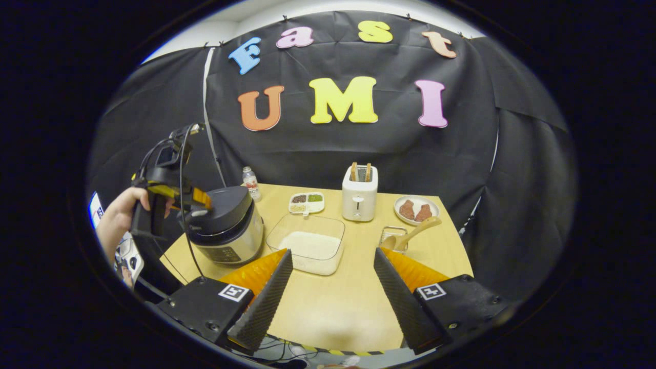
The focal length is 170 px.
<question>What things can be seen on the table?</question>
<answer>The table holds a rice cooker, a bottle, a small divided dish, a clear container of white food, a toaster, a wooden spoon and a plate of reddish-brown food.</answer>
<question>I'd like to know the distance between the point at 393,238 and the spot at pixel 345,237. I need it in centimetres. Return JSON.</question>
<answer>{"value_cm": 18.2}</answer>
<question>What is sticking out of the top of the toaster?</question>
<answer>Slices of bread are in the slots of the toaster.</answer>
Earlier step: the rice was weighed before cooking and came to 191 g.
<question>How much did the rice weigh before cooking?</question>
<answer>The rice weighed 191 g before cooking.</answer>
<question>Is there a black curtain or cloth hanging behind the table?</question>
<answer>Yes, there is.</answer>
